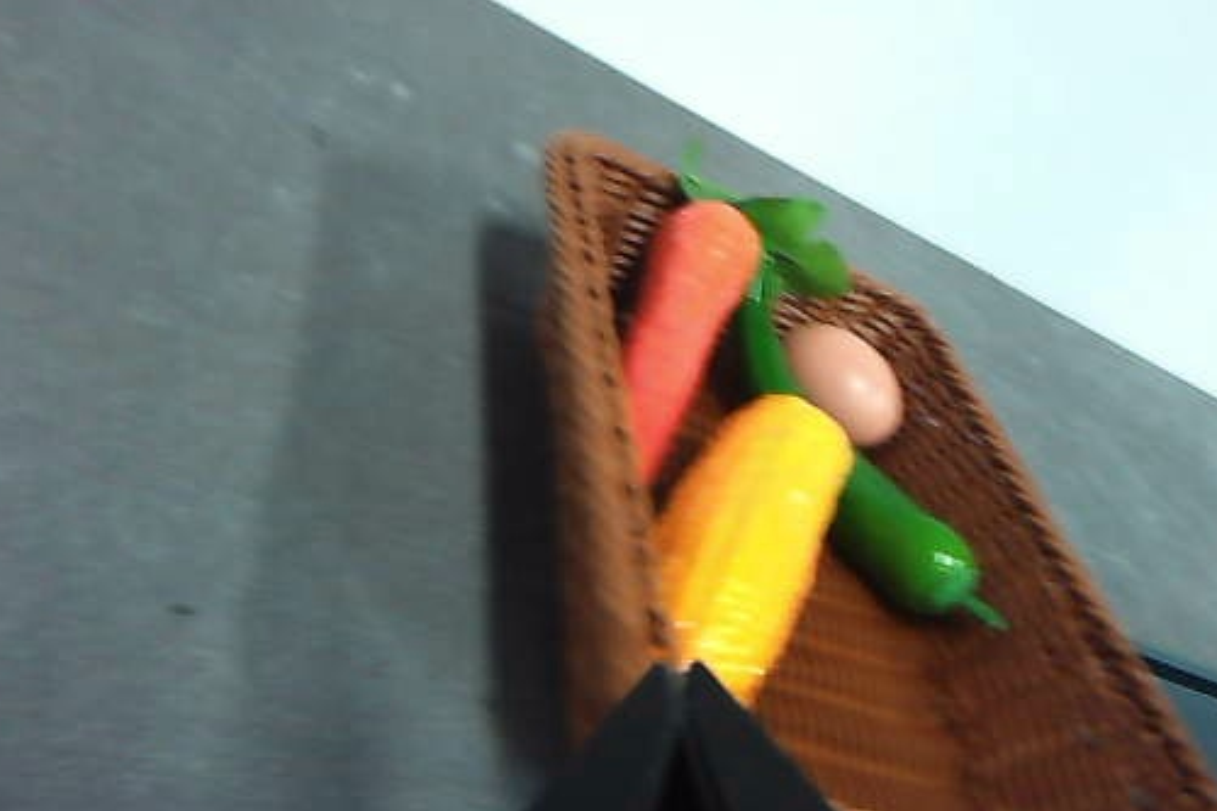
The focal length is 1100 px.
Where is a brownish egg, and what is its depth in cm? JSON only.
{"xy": [845, 381], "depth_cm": 43.3}
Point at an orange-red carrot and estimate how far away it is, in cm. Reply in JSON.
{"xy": [690, 320], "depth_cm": 37.0}
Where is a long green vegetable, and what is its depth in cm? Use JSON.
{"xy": [901, 546], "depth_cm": 37.2}
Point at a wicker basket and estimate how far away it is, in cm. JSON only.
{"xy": [1052, 741], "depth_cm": 33.6}
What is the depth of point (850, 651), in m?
0.353
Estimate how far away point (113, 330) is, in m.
0.294
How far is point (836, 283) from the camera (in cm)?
45.5
